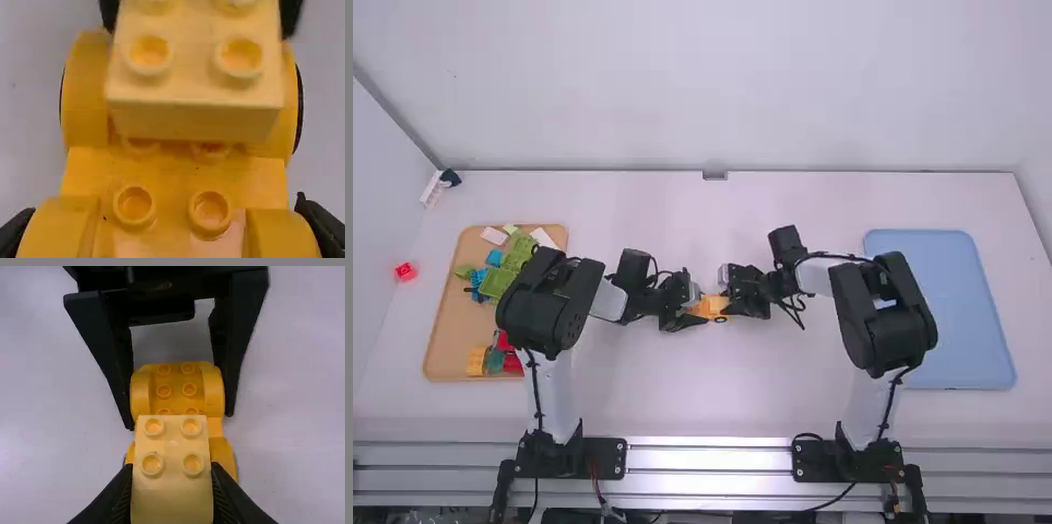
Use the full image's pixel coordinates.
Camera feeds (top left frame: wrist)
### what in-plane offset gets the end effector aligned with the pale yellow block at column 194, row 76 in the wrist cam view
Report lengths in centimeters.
right: 0.5cm; up: 4.1cm

